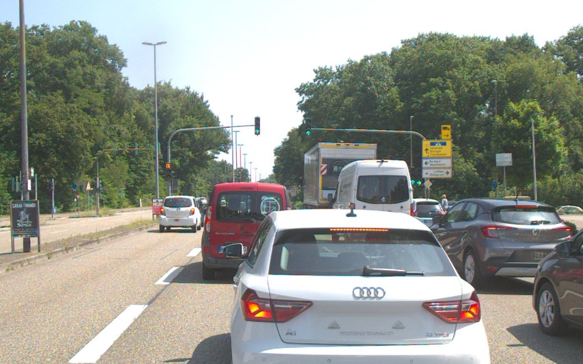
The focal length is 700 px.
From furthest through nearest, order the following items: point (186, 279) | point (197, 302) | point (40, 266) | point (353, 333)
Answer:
point (40, 266) > point (186, 279) > point (197, 302) > point (353, 333)

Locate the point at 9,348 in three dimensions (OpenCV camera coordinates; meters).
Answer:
(-2.81, 1.58, 6.89)

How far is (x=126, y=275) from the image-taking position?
1347 cm

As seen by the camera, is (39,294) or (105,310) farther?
(39,294)

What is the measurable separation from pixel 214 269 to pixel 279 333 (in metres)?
8.82

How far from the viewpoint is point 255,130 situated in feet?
155

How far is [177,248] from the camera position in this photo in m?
20.8

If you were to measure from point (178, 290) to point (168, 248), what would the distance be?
9.63 m

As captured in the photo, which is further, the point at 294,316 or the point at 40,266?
the point at 40,266

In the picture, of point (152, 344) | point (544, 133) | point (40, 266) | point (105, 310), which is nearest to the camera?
point (152, 344)

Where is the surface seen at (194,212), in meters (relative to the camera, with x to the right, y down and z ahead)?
(-4.12, 1.22, 29.66)

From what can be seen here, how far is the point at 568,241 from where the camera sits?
25.0 feet

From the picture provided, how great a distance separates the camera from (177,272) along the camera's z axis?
14151 mm

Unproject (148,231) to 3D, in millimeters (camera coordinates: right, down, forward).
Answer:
(-6262, 2053, 30523)

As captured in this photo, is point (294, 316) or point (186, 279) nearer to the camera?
point (294, 316)

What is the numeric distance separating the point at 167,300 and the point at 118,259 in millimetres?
7108

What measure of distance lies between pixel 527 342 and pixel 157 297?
5.52m

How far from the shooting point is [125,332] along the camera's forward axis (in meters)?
7.86

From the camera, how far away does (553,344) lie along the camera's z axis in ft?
25.0

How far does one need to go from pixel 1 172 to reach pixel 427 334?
77820 mm

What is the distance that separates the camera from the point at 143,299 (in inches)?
405

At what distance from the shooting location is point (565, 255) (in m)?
7.96

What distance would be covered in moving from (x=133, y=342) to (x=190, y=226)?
2291 cm
